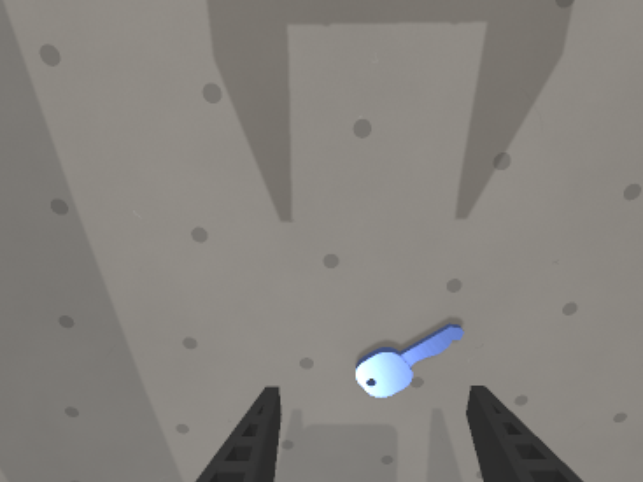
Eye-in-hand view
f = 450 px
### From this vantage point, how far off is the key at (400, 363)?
0.171 meters

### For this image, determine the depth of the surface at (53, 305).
0.169 meters

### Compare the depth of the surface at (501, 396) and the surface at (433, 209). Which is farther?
the surface at (501, 396)

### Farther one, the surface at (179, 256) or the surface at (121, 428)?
the surface at (121, 428)

